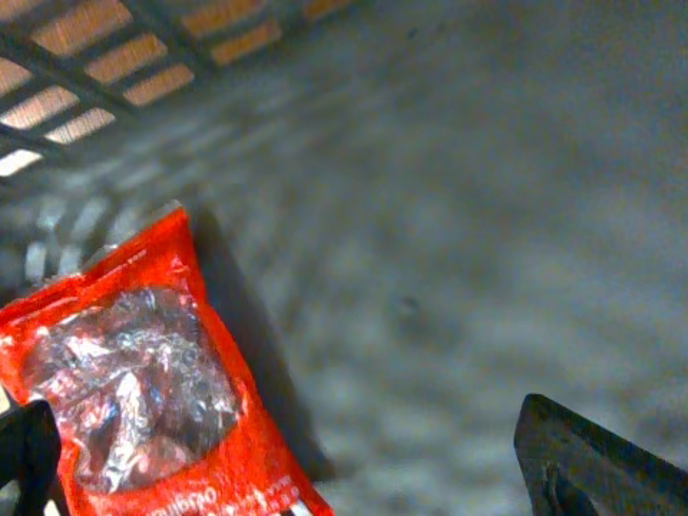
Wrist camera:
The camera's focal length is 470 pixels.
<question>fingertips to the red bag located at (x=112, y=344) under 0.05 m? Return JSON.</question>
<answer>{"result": false}</answer>
